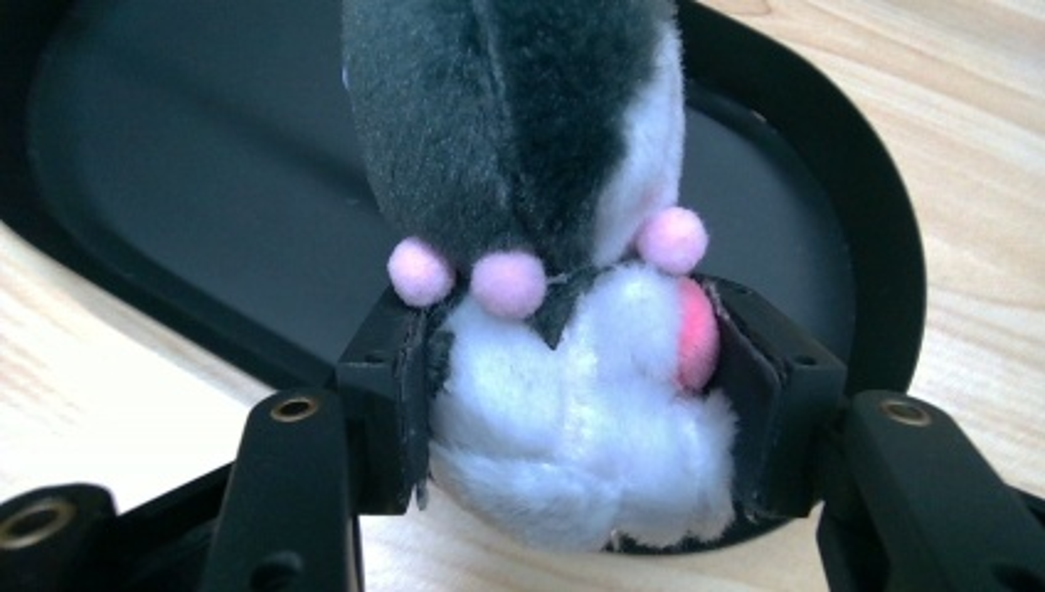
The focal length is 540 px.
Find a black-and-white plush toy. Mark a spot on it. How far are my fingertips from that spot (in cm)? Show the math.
Where the fingertips would meet: at (564, 326), depth ≈ 11.2 cm
Black-and-white plush toy: at (516, 94), depth ≈ 6.4 cm
Ahead = object depth - fingertip depth = 6.4 - 11.2 = -4.8 cm
Right of the fingertips ≈ -0.9 cm
Down from the fingertips ≈ -3.0 cm
Distance = sqrt(ahead^2 + right^2 + down^2) = sqrt((-4.8)^2 + (-0.9)^2 + (-3.0)^2) = 5.7 cm
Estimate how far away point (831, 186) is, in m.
0.170
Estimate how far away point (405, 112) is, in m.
0.069
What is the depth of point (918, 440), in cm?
6.2
